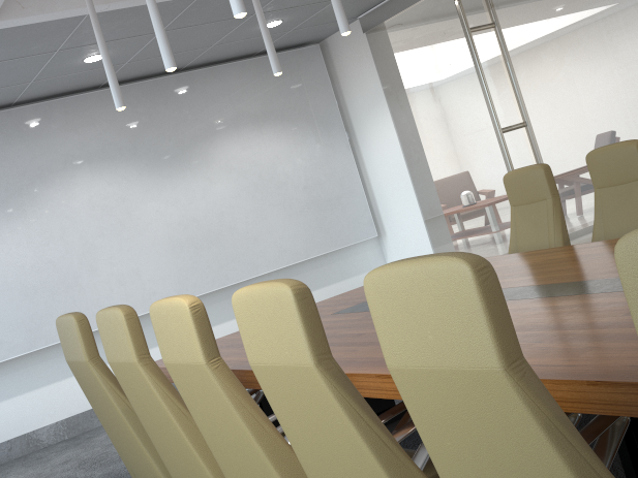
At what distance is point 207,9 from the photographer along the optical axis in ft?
26.1

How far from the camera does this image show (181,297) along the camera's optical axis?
3.45m

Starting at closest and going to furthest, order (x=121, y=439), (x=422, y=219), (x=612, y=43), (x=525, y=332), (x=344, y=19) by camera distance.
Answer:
(x=525, y=332) → (x=121, y=439) → (x=344, y=19) → (x=612, y=43) → (x=422, y=219)

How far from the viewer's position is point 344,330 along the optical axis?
495 cm

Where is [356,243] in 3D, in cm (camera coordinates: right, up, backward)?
(44, -5, -1116)

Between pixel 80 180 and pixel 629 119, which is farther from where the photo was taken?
pixel 80 180

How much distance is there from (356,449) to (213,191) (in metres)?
7.72

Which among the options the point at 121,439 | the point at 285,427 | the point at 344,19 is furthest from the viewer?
the point at 344,19

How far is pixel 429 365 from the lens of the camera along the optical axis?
221 centimetres

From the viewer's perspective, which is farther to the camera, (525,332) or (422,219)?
(422,219)

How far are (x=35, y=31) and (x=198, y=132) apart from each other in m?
3.50

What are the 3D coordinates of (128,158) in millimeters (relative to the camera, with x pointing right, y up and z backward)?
(-2069, 876, -9824)

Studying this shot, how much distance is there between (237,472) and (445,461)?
1545 millimetres

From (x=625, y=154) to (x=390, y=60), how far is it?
190 inches

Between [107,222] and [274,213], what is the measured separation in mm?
2022

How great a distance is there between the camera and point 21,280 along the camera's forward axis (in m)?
9.10

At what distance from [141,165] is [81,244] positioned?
1.11 m

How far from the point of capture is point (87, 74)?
9.06 m

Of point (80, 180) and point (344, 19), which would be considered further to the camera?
point (80, 180)

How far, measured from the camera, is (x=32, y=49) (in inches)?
291

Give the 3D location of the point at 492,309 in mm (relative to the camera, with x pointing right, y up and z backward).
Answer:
(367, -148, -2006)

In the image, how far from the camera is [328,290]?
11.1 meters

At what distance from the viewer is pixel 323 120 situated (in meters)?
11.1
